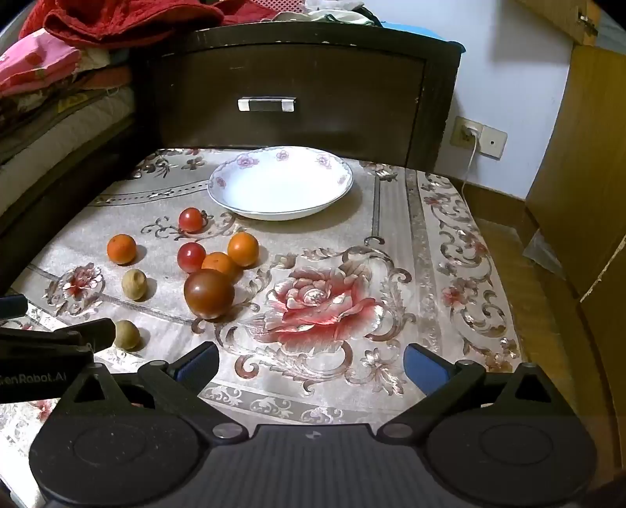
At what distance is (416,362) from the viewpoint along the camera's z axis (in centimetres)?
11.6

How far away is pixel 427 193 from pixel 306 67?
252 millimetres

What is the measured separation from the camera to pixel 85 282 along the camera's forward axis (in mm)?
244

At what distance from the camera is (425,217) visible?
33.6cm

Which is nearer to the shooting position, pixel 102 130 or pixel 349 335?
pixel 349 335

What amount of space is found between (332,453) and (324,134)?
44.0cm

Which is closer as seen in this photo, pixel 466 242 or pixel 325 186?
pixel 466 242

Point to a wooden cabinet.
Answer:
(587, 176)

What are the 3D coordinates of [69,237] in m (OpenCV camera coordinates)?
(-0.338, -0.053, 0.292)

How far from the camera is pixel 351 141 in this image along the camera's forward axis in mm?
409

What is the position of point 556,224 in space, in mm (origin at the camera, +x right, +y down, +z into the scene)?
(657, -139, 577)

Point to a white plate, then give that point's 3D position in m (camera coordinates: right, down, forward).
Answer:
[280,181], at (-0.046, -0.126, 0.375)

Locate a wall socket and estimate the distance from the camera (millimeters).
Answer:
(473, 135), 659 millimeters

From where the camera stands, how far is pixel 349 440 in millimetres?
51

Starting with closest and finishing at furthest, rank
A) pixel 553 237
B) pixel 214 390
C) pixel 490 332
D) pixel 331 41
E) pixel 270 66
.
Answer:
pixel 214 390 → pixel 490 332 → pixel 331 41 → pixel 270 66 → pixel 553 237

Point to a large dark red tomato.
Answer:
[208,295]

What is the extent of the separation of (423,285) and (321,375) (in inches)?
5.08

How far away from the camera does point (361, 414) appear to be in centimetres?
17.7

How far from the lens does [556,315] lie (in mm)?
548

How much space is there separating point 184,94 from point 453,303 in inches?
19.69

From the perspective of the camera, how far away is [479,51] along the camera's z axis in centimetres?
49.5
